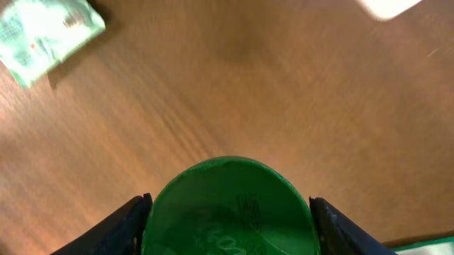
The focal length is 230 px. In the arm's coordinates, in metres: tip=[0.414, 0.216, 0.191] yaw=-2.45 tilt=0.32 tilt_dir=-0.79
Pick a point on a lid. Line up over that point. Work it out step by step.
Lid: at (230, 210)
Spot straight below the gripper: (224, 211)
Offset right in the picture ≈ 0.003 m
Offset up in the picture ≈ 0.008 m
Picture right, in the arm's axes = (cos(yaw), sin(yaw)) = (cos(-2.45), sin(-2.45)) = (-0.770, -0.638)
Picture up, in the arm's axes = (-sin(yaw), cos(yaw)) = (0.638, -0.770)
Move = offset right × picture right + offset up × picture up = 0.003 × (-0.770, -0.638) + 0.008 × (0.638, -0.770) = (0.003, -0.008) m
Goal = tip + move = (0.414, 0.216) + (0.003, -0.008) = (0.417, 0.208) m
Distance to move = √(0.003² + (-0.008)²) = 0.009 m
Lined up to begin with (within 0.02 m)? 0.009 < 0.02, so yes
